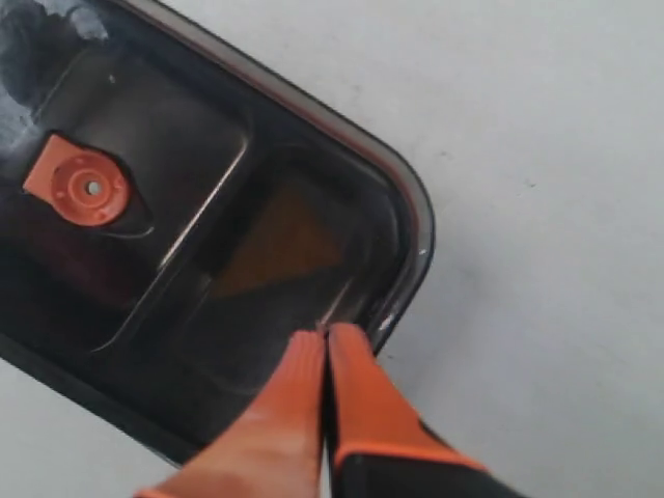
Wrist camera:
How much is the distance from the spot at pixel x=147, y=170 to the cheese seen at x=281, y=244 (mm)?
82 mm
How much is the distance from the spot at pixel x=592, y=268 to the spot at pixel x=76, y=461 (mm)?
296 mm
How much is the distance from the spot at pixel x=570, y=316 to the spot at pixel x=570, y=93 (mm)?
119 mm
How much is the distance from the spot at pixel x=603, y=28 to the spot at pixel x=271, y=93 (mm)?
195 mm
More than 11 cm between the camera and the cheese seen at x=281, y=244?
yes
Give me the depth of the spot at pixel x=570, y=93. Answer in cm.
27.4 cm
